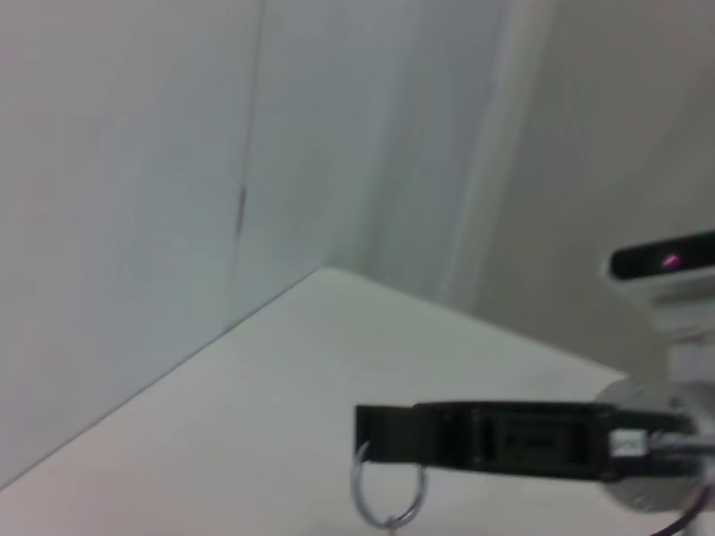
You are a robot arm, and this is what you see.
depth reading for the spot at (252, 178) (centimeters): 63.7
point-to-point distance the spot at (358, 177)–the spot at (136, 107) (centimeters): 39.0
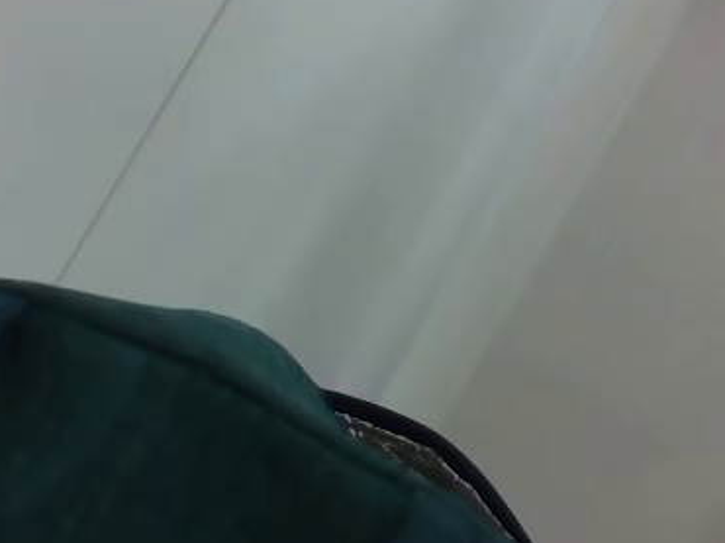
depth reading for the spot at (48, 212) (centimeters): 64.4
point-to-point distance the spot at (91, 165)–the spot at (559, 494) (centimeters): 99.9
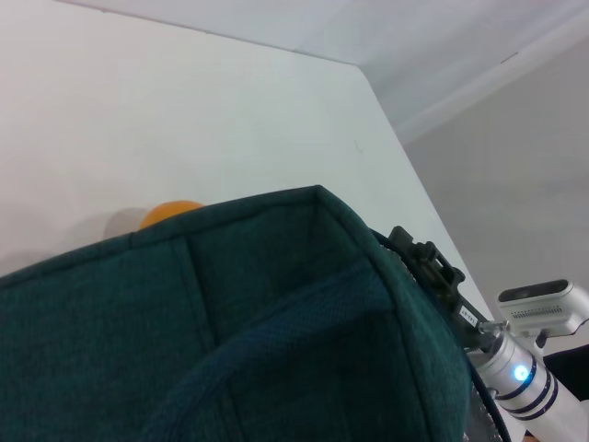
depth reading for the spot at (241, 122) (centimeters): 56.8
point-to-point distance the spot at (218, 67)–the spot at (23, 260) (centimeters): 32.0
